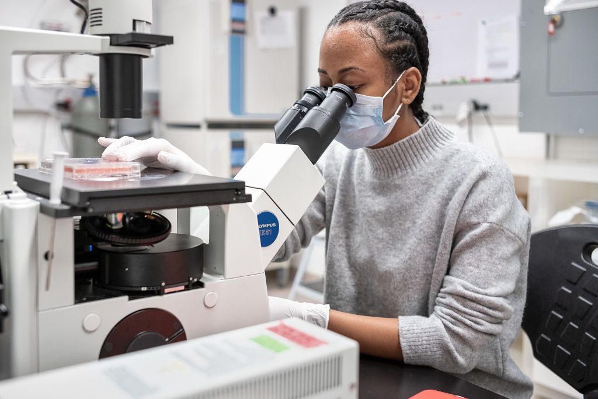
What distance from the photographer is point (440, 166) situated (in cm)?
115

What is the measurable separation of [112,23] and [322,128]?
0.34m

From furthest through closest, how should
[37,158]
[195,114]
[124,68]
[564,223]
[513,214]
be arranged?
1. [195,114]
2. [37,158]
3. [564,223]
4. [513,214]
5. [124,68]

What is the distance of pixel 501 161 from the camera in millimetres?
1127

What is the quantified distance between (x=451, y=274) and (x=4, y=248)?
741mm

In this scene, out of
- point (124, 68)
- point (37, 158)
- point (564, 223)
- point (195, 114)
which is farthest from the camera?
point (195, 114)

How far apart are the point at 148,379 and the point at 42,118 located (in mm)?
2933

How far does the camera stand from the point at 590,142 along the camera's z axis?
2.17 m

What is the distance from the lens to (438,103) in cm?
269

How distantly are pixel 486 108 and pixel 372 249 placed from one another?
62.0 inches

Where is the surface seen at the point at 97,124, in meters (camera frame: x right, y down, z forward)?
(-1.08, -0.40, 2.97)

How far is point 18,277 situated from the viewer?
0.58m

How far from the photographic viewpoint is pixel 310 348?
589 mm

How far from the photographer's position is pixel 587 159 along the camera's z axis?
7.17 feet

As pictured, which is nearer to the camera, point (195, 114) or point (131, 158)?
point (131, 158)

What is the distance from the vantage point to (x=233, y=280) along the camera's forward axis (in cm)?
73

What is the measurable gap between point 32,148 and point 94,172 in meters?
2.66

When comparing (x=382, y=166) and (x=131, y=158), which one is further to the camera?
(x=382, y=166)

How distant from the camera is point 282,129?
95 centimetres

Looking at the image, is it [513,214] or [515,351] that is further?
[515,351]

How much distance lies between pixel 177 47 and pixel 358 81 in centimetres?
231

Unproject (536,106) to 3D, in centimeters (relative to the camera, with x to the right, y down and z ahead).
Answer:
(92, -36, 214)

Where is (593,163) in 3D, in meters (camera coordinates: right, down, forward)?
(1.13, -0.14, 2.12)
